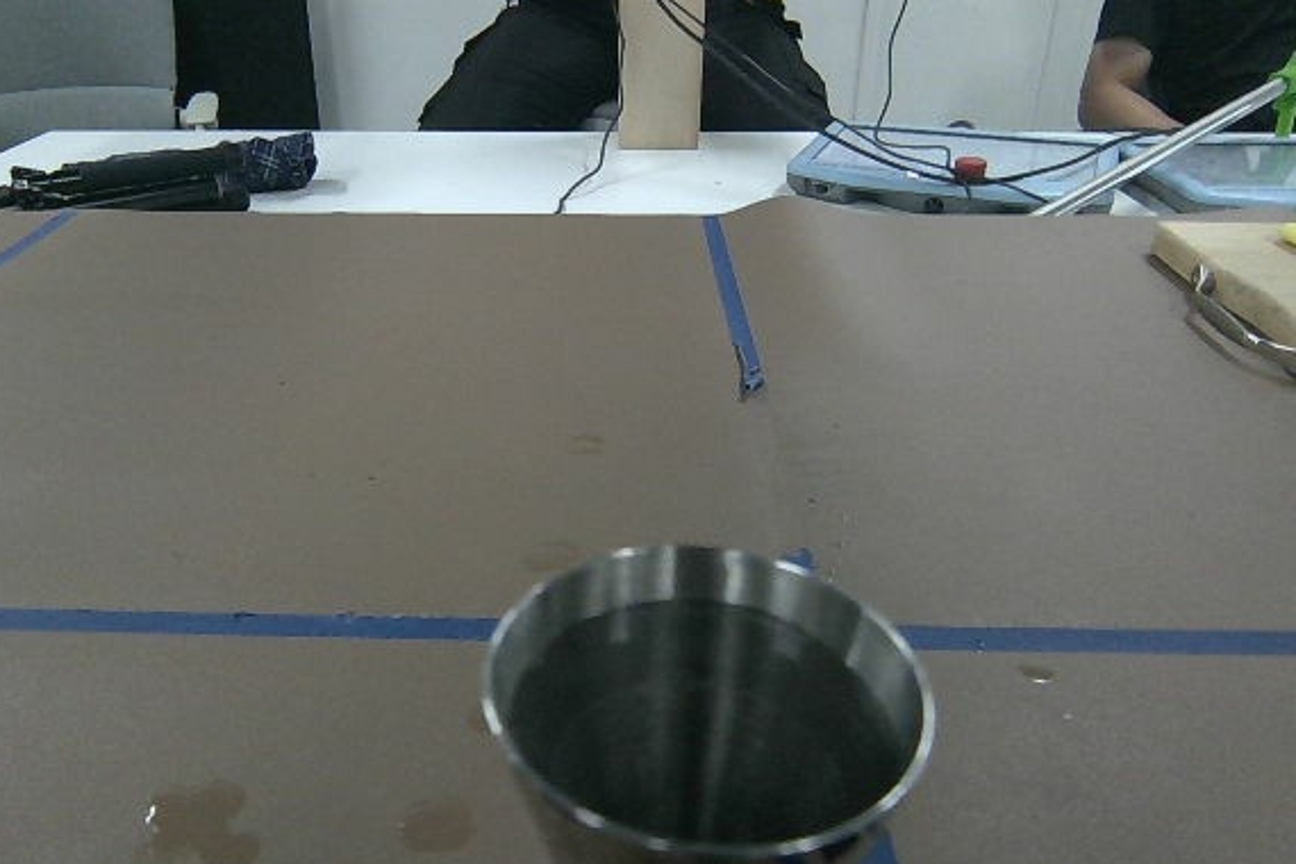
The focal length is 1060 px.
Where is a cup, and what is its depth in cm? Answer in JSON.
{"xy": [712, 724], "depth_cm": 13.4}
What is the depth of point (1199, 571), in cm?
32.4
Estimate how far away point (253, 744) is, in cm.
26.5
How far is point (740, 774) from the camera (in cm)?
13.4
